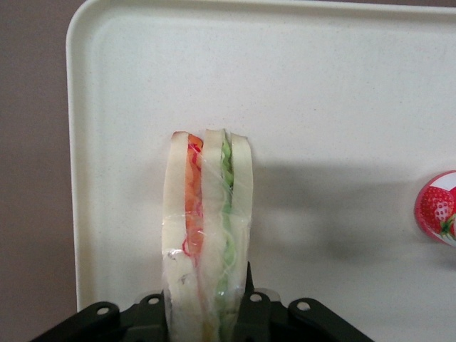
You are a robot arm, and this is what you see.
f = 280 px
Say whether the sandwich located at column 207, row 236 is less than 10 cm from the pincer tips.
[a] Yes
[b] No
a
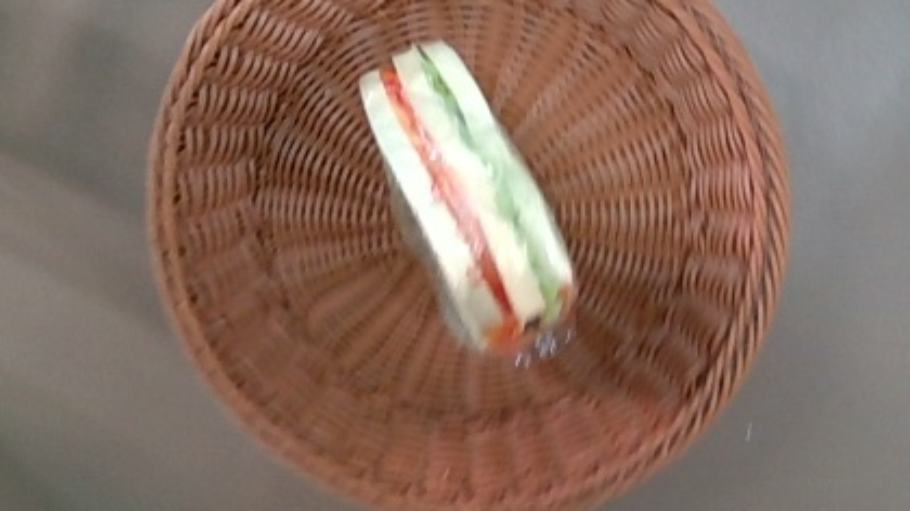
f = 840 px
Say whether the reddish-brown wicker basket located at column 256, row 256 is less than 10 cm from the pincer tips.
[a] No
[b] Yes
a
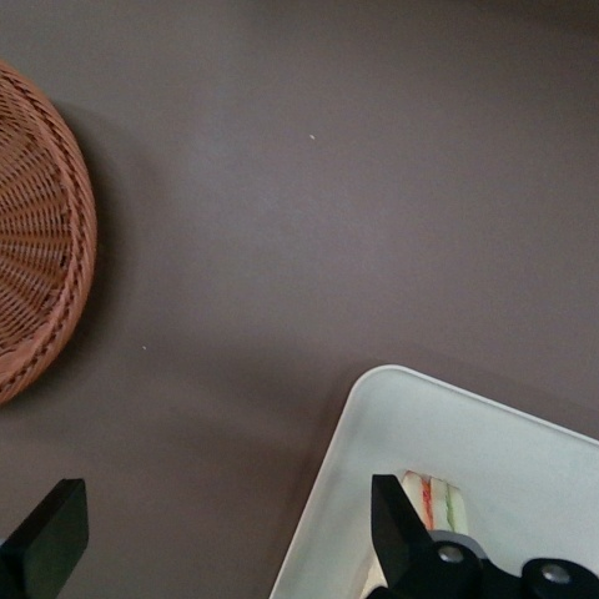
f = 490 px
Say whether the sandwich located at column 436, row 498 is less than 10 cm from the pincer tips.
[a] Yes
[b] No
b
